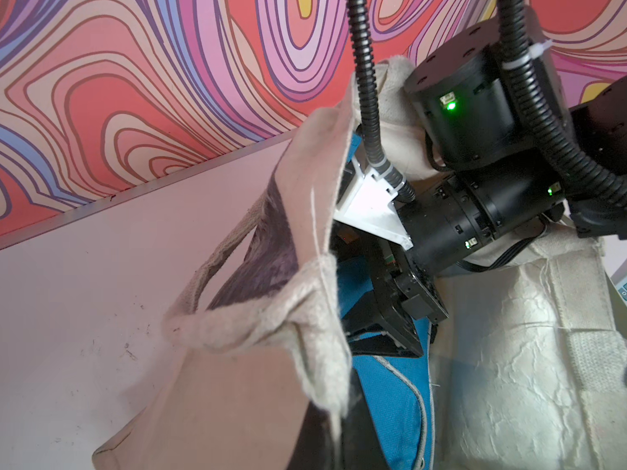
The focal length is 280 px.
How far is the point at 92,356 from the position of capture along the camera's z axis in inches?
13.59

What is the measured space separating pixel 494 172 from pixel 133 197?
503 millimetres

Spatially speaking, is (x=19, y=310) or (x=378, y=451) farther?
(x=19, y=310)

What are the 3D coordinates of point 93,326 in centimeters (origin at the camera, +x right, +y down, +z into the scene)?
(-26.2, 10.2, 36.1)

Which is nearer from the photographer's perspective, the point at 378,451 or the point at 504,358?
the point at 378,451

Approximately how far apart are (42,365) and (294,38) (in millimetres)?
531

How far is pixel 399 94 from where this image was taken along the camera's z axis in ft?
0.55

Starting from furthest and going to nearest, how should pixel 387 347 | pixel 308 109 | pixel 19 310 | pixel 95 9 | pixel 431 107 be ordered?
1. pixel 308 109
2. pixel 19 310
3. pixel 95 9
4. pixel 387 347
5. pixel 431 107

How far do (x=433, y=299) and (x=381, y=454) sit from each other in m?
0.14

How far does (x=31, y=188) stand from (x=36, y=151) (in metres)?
0.06

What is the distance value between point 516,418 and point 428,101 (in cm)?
23.9

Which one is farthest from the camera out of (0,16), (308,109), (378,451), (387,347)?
(308,109)

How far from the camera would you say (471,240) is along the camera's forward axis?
0.586 feet

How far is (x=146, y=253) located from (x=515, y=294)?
1.454ft

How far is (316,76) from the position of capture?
536 mm

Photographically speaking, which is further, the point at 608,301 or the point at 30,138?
the point at 30,138

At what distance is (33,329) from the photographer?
0.35 meters

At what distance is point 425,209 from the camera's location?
18.8 centimetres

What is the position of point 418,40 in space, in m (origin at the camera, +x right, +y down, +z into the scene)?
(0.245, -0.422, 0.621)

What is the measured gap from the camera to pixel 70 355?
344 millimetres

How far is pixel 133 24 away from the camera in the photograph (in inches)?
13.53

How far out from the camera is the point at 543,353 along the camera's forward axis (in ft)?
0.69

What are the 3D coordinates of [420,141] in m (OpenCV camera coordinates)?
(0.071, -0.058, 0.179)
